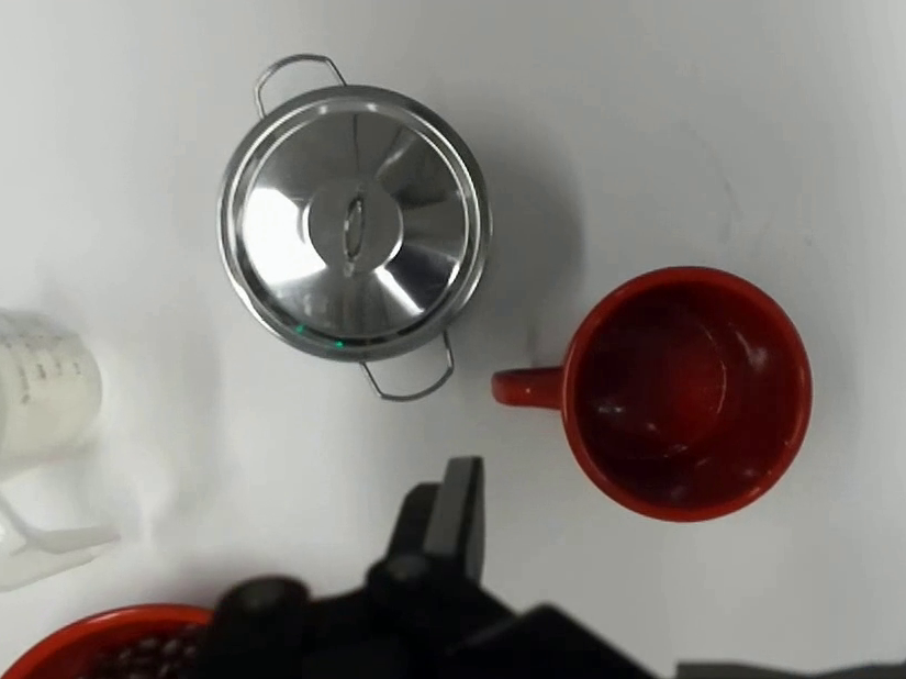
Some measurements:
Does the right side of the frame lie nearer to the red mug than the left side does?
yes
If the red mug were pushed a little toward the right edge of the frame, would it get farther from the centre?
yes
